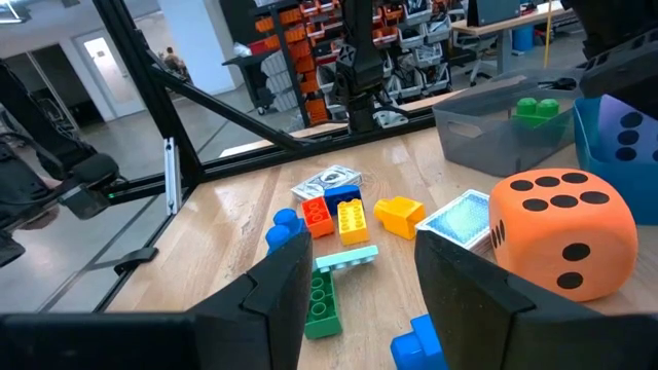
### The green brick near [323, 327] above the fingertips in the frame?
No.

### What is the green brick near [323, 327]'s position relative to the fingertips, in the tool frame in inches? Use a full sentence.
Using the gripper's own axes, the move from the fingertips to the green brick near [323, 327] is 0.7 inches to the left, 5.9 inches down and 4.8 inches forward.

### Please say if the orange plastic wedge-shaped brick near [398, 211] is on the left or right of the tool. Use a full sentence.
From the hand's current position, the orange plastic wedge-shaped brick near [398, 211] is to the right.

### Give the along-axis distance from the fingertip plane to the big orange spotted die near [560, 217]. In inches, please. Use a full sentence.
Depth-wise, along the approach, the big orange spotted die near [560, 217] lies in front of the fingers by 4.4 inches.

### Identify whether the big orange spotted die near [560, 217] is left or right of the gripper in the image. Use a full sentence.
To line up with the big orange spotted die near [560, 217], the gripper must shift right.

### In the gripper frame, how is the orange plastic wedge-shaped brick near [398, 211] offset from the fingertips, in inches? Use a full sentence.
Measured from the fingertips in the gripper frame, the orange plastic wedge-shaped brick near [398, 211] lies 2.5 inches to the right, 3.9 inches down and 9.5 inches forward.

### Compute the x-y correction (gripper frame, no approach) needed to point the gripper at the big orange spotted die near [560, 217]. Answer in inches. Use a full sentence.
The alignment correction needed for the big orange spotted die near [560, 217] in gripper coordinates is 5.8 inches to the right and 1.7 inches down.

